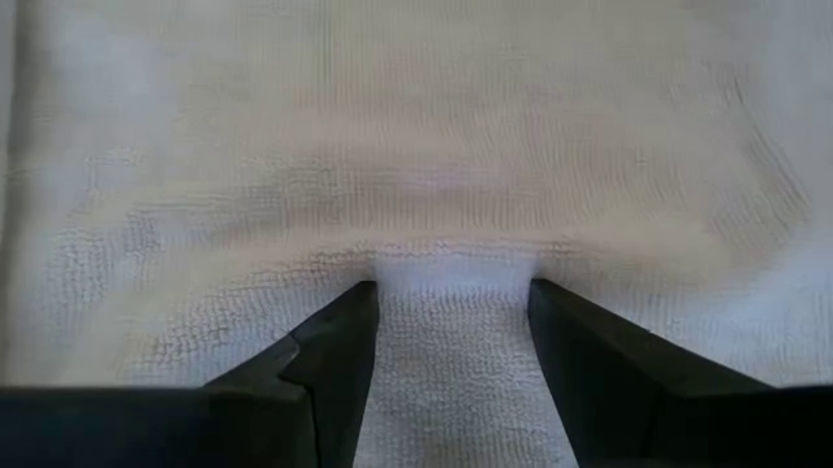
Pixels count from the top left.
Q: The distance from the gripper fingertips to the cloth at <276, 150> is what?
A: ~0.064 meters
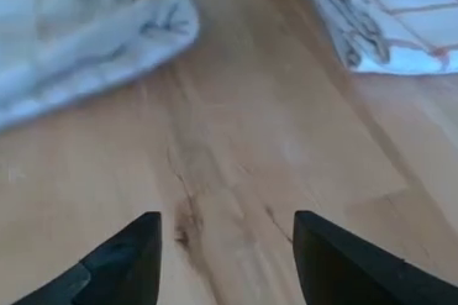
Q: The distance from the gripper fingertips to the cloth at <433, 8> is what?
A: ~0.293 meters
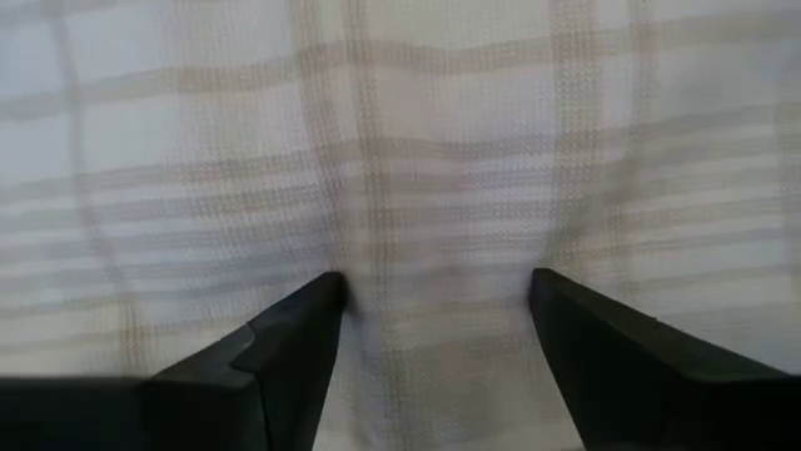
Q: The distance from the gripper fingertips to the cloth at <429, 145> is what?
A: ~0.040 meters
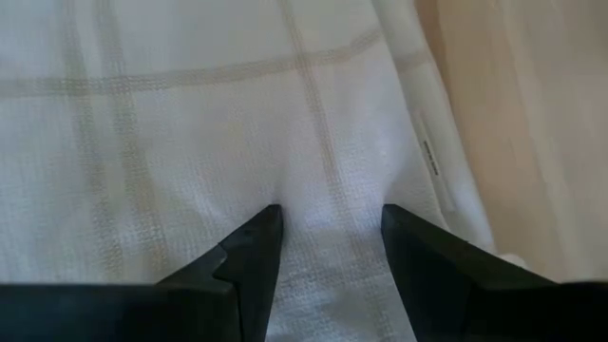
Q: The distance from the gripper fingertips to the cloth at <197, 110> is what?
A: ~0.061 meters
